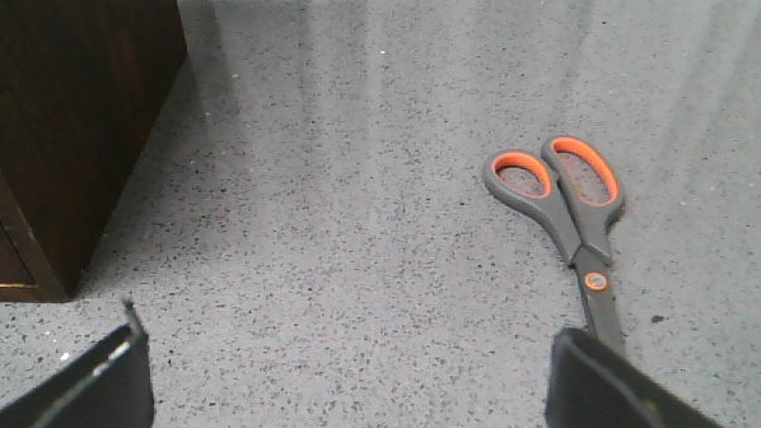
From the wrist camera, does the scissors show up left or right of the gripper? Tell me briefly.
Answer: For the scissors, it's right.
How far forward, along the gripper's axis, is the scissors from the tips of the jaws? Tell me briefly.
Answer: Looks like 0.227 meters.
